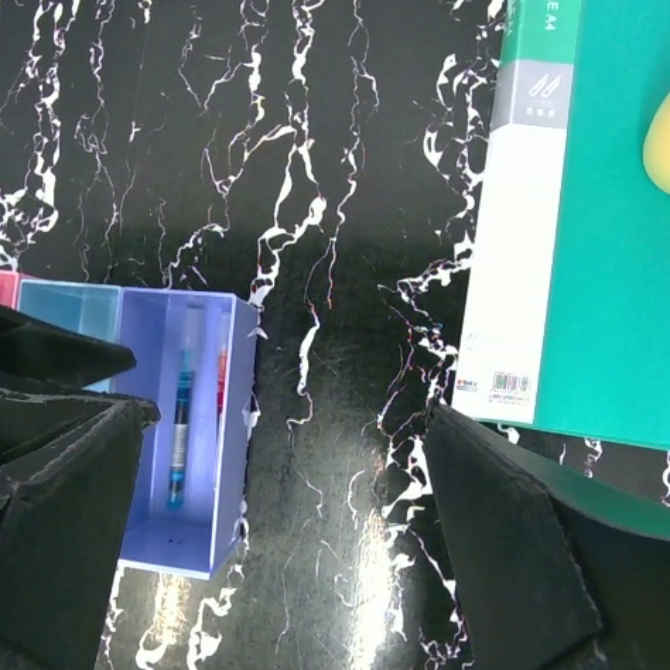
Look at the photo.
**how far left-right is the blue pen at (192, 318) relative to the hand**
About 6.5 centimetres to the left, I think.

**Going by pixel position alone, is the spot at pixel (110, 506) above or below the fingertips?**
In the photo, the spot at pixel (110, 506) is below the fingertips.

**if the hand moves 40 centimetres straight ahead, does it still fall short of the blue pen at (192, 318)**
No.

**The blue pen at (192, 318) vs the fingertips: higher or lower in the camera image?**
The blue pen at (192, 318) is higher in the camera image.

